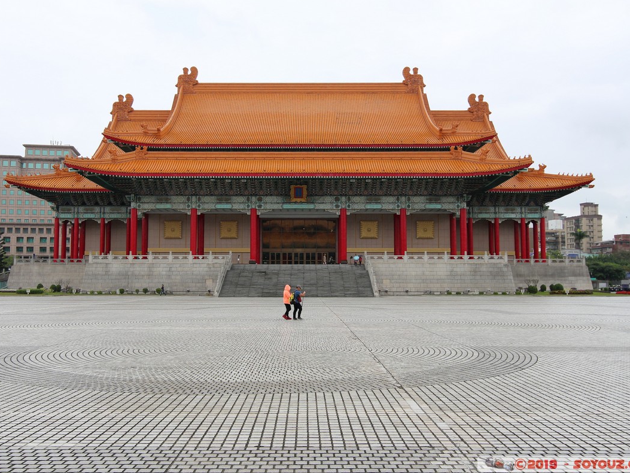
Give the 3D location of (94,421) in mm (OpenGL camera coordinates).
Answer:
(-2467, -2067, -5184)

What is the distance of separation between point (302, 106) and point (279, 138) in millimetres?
7597

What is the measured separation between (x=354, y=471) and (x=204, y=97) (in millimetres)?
48003

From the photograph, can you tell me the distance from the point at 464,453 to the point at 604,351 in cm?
698

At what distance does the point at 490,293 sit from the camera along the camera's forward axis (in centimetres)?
3273

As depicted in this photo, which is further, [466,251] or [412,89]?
[412,89]

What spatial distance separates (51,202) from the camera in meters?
42.5

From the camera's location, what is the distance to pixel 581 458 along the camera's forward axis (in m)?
4.36

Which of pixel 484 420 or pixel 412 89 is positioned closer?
pixel 484 420

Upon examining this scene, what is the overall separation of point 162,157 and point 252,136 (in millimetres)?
8018

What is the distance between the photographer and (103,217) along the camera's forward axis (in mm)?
40898

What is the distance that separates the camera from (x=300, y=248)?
43166 millimetres

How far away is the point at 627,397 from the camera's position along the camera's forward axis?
20.8ft

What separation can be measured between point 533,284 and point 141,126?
116 ft

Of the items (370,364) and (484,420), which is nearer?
(484,420)

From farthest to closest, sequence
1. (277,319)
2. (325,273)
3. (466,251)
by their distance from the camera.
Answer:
(466,251) > (325,273) > (277,319)

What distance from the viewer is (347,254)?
41651 mm

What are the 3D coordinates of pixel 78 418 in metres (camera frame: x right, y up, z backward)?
(-2.72, -2.08, -5.32)

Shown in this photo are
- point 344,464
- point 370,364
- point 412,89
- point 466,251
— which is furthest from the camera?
point 412,89

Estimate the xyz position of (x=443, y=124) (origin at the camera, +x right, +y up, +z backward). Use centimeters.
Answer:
(1260, 1107, -4670)

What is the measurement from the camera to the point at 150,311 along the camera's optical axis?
18.5 m

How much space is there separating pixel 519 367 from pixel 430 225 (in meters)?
34.4

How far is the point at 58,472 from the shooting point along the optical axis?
3.98 meters
